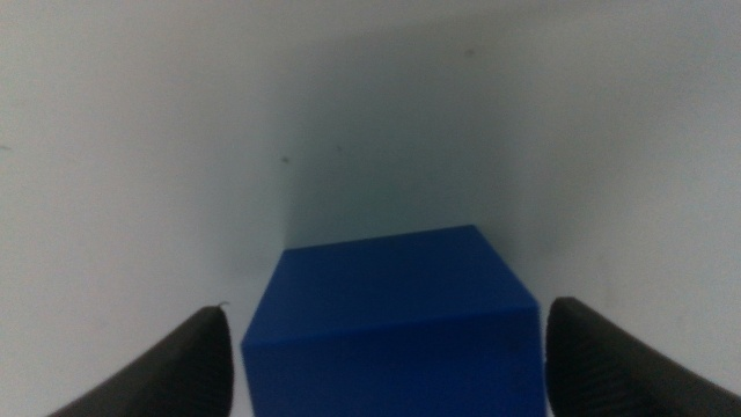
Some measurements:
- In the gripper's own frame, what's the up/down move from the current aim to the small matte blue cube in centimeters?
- up 1.3 cm
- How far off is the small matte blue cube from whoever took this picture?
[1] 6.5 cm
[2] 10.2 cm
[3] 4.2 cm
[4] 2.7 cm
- 2
